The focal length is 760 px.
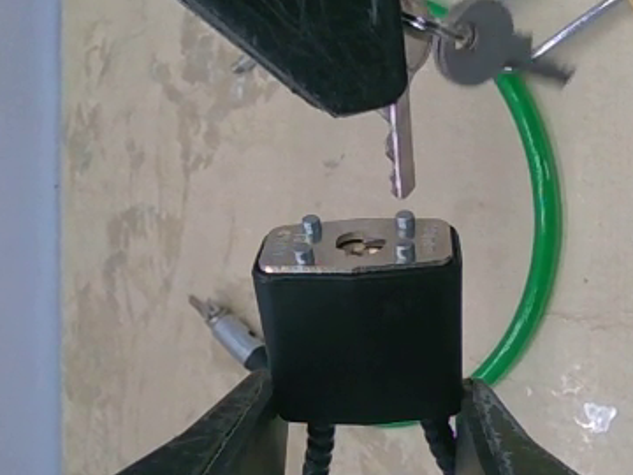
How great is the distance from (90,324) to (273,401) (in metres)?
0.602

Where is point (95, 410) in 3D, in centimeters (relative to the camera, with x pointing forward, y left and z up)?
(69.1, 19.3, -15.4)

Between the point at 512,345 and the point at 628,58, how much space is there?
0.529 feet

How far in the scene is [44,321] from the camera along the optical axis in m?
0.762

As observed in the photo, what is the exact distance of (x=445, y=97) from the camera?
1.455ft

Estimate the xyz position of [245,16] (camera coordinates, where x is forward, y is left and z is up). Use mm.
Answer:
(103, 9, 29)

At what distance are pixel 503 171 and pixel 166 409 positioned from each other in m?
0.351

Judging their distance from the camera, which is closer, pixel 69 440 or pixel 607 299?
pixel 607 299

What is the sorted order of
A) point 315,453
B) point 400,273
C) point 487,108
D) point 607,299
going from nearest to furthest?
point 400,273 < point 315,453 < point 607,299 < point 487,108

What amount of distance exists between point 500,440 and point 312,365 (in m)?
0.035

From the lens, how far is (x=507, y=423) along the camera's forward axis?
0.110 meters

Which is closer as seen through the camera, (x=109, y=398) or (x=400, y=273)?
(x=400, y=273)

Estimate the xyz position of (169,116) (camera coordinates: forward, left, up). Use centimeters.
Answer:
(61.9, 11.3, 9.4)

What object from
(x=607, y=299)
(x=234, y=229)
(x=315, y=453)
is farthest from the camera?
(x=234, y=229)

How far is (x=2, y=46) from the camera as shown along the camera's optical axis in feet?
2.401

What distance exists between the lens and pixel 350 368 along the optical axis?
12.4cm

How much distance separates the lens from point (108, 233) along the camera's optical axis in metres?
0.678

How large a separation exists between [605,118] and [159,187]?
14.64 inches

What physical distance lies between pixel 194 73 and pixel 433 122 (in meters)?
0.228

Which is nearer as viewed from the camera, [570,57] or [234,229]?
[570,57]

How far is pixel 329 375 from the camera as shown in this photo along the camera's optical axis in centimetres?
12.5

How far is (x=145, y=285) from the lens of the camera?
0.641 metres

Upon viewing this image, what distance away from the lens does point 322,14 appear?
105 mm
